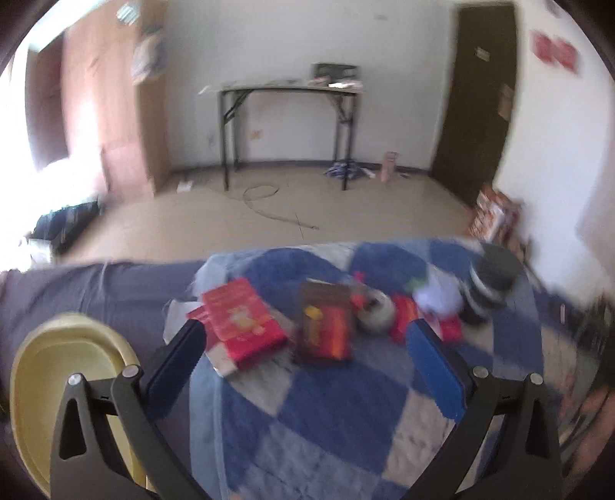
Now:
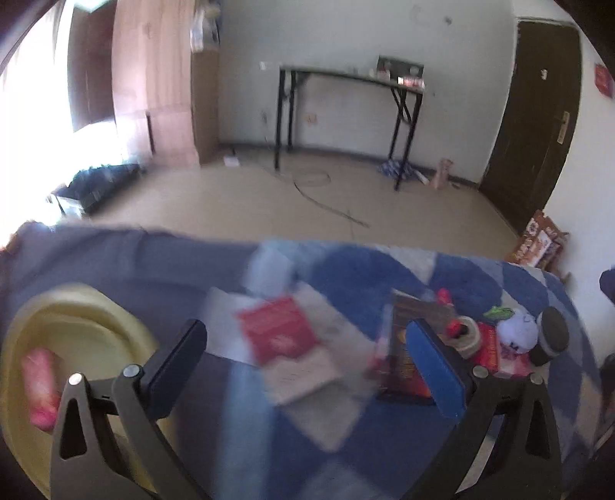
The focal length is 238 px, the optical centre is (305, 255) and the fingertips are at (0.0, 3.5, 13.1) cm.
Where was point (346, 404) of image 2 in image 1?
[280, 373]
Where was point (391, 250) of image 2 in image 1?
[314, 247]
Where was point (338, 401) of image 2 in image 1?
[273, 372]
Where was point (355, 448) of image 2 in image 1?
[293, 410]
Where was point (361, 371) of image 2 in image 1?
[289, 346]
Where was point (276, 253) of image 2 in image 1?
[215, 265]
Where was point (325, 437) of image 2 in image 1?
[267, 403]
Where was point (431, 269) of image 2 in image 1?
[349, 257]
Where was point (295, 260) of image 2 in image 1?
[230, 268]
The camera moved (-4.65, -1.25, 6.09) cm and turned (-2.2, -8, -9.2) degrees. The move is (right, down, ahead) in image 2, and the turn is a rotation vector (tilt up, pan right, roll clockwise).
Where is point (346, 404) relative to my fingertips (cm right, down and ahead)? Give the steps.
In image 1: (280, 373)
Lens distortion: too large to triangulate
Depth by eye ≈ 16.4 cm
Right of the camera ≈ 3.3 cm
Down from the camera ≈ 12.1 cm
From the fingertips = (right, down, depth) − fingertips = (3.3, 12.1, 16.4) − (0.0, 3.5, 13.1) = (3.3, 8.6, 3.3) cm
If I closed now, would that point be between the fingertips? no
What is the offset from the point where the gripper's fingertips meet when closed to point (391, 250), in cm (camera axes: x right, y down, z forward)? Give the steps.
In image 1: (314, 247)
Lens distortion: too large to triangulate
Depth by eye ≈ 28.2 cm
Right of the camera ≈ 10.8 cm
Down from the camera ≈ -0.7 cm
From the fingertips = (right, down, depth) − fingertips = (10.8, -0.7, 28.2) − (0.0, 3.5, 13.1) = (10.8, -4.2, 15.1) cm
If I closed now, would that point be between the fingertips? no
